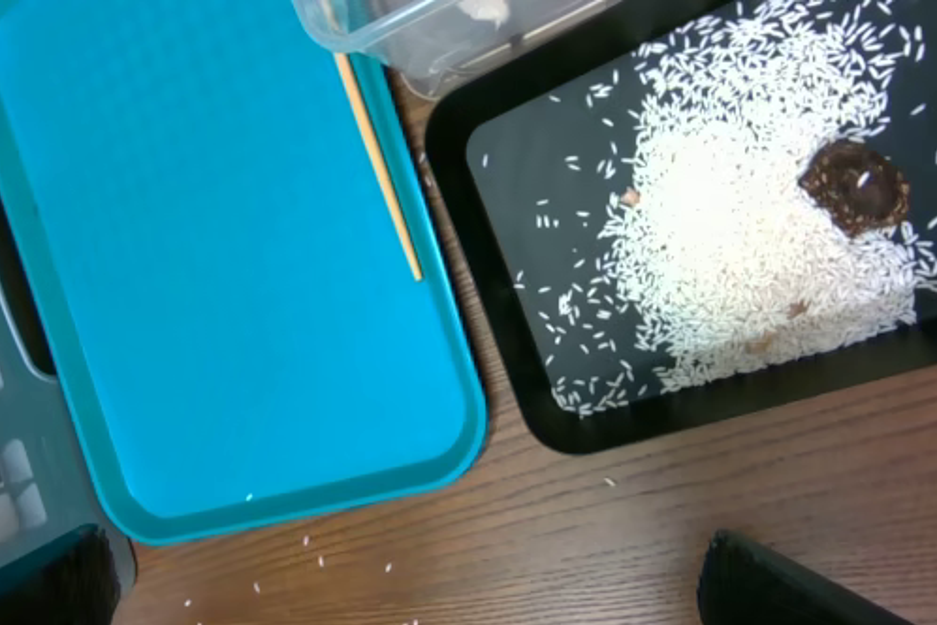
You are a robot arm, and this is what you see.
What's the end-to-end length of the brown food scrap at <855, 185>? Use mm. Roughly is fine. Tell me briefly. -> About 44 mm.
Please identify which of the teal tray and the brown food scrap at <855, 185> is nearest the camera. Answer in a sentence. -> It's the brown food scrap.
